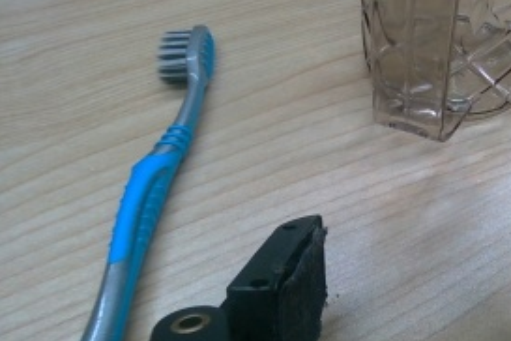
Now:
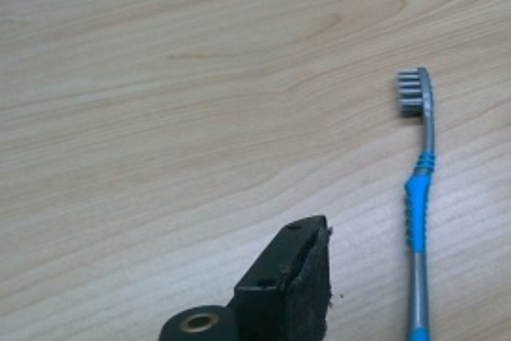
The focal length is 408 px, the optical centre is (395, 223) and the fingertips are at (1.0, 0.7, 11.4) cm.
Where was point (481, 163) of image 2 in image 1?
[268, 140]
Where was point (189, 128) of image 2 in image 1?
out of view
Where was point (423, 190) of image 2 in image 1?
[150, 177]
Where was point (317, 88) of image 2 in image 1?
[62, 59]
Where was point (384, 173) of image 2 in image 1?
[124, 159]
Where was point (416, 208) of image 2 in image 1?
[129, 202]
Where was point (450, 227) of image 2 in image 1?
[200, 226]
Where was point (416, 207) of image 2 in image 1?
[130, 200]
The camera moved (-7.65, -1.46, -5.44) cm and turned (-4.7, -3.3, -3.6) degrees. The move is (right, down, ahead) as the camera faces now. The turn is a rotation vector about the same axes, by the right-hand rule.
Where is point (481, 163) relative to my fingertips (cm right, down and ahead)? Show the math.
In image 1: (268, 140)
Lens distortion: small
Without the rotation = (268, 140) rotated by (4.7, 3.3, 3.6) degrees = (297, 99)
Parallax in x = 297 - 481 = -184 px
Pixels from centre = 297 - 395 = -98 px
Depth = (focal length × move right - pixels from centre × move ahead) / parallax = (408 × (-7.65) - (-98) × (-5.44)) / (-184) = (-3121.2 - 533.12) / (-184) = -3654.32 / (-184) = 19.9 cm
Right of the camera = (x - centre x) × depth / focal length = (481 - 395) × 19.9 / 408 = 4.2 cm
Down from the camera = (y - centre y) × depth / focal length = (163 - 223) × 19.9 / 408 = -2.9 cm
From the fingertips = (right, down, depth) - fingertips = (4.2, -2.9, 19.9) - (1.0, 0.7, 11.4) = (3.2, -3.6, 8.5) cm
If I closed now, would that point be between the fingertips? no
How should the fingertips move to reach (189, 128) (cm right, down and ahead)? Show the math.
In image 1: out of view, so can't triangulate
Estimated depth ≈ 20.1 cm
Right of the camera = (x - centre x) × depth / focal length = (189 - 395) × 20.1 / 408 = -10.1 cm
Down from the camera = (y - centre y) × depth / focal length = (128 - 223) × 20.1 / 408 = -4.7 cm
From the fingertips = (right, down, depth) - fingertips = (-10.1, -4.7, 20.1) - (1.0, 0.7, 11.4) = (-11.1, -5.4, 8.7) cm
If I closed now, would that point be between the fingertips? no
